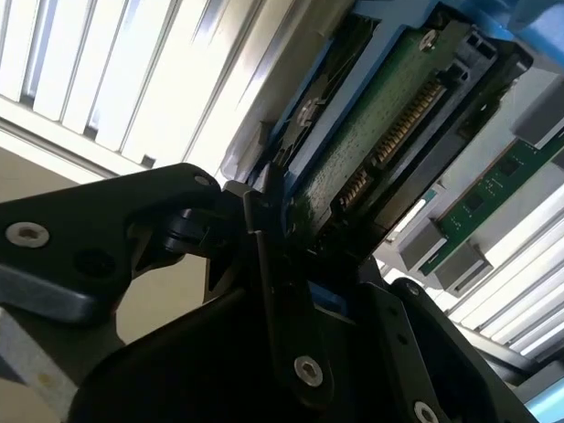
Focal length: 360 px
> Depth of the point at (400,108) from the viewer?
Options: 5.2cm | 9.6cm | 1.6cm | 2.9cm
9.6cm
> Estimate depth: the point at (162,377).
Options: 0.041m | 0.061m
0.061m
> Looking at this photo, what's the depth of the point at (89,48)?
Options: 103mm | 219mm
219mm
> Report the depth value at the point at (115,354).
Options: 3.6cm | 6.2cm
6.2cm
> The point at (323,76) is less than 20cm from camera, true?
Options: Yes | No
Yes
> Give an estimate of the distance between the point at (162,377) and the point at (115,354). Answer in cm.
0.9cm.
